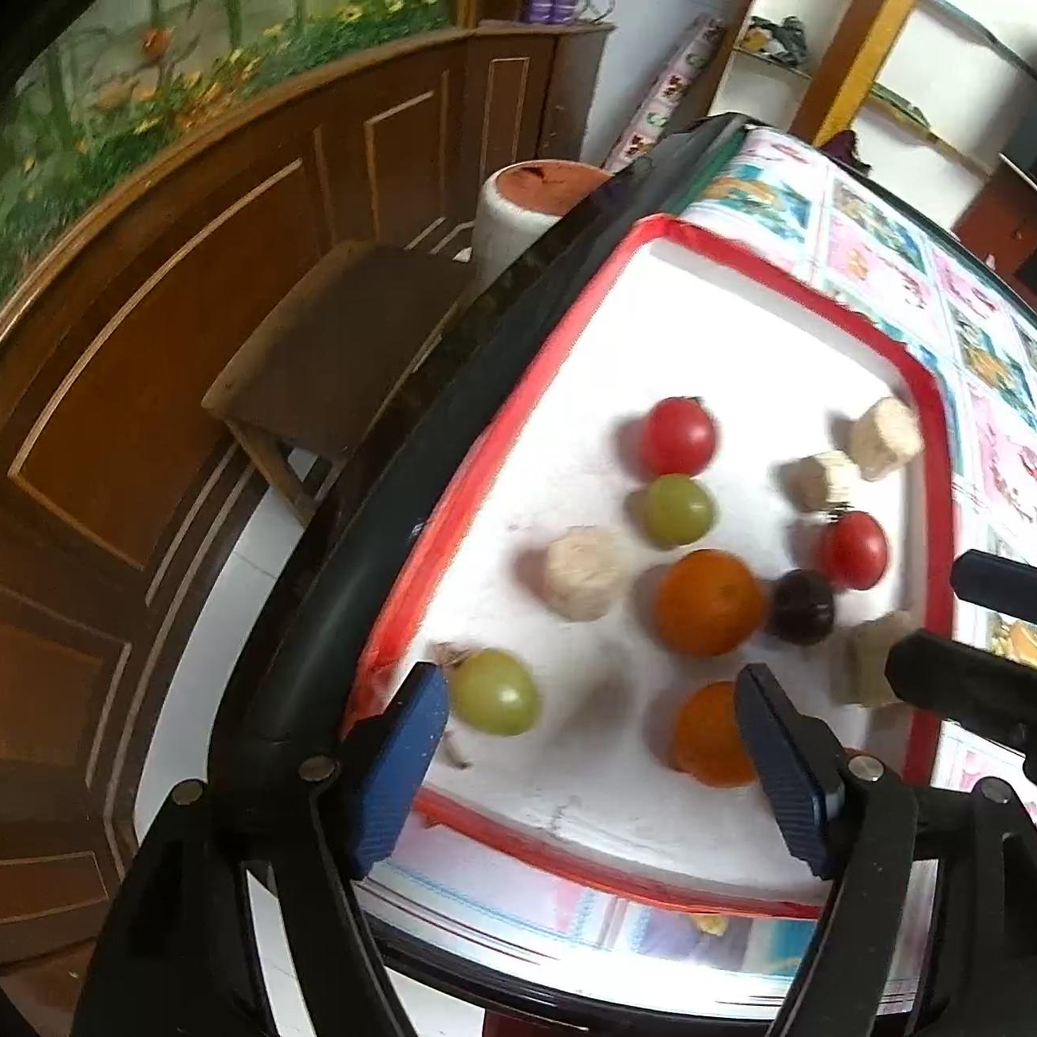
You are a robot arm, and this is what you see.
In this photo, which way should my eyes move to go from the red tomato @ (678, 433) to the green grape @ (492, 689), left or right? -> Left.
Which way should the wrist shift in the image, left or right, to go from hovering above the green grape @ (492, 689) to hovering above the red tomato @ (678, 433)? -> Right.
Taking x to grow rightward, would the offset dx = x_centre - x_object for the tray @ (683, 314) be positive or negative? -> Negative.
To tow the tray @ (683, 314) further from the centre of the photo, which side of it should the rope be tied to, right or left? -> Right.
